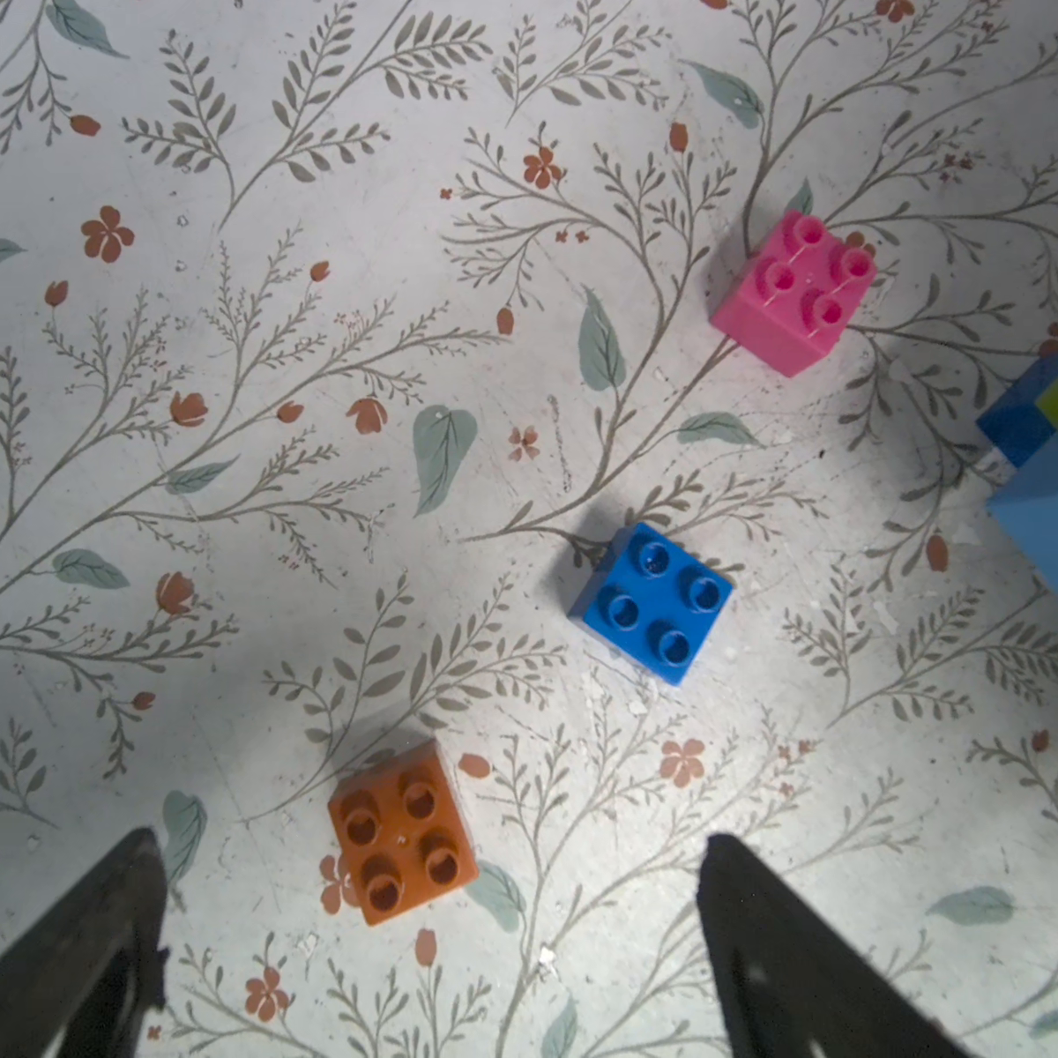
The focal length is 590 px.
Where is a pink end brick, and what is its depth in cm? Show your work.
Location: (799, 288)
Edges: (749, 261), (845, 326)
Span in pixels = √((845 - 749)² + (326 - 261)²) = 116 px
Physical span ≈ 3.2 cm
Depth = focal length × physical span / span in pixels = 590 × 3.2 / 116 = 16.3 cm
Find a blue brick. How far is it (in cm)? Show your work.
Location: (652, 600)
Edges: (598, 564), (705, 637)
Span in pixels = √((705 - 598)² + (637 - 564)²) = 130 px
Physical span ≈ 3.4 cm
Depth = focal length × physical span / span in pixels = 590 × 3.4 / 130 = 15.4 cm
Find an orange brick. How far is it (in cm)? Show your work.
Location: (393, 809)
Edges: (344, 854), (458, 813)
Span in pixels = √((458 - 344)² + (854 - 813)²) = 121 px
Physical span ≈ 3.1 cm
Depth = focal length × physical span / span in pixels = 590 × 3.1 / 121 = 15.1 cm
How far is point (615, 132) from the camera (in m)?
0.198
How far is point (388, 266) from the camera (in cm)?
19.1
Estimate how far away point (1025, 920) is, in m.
0.175
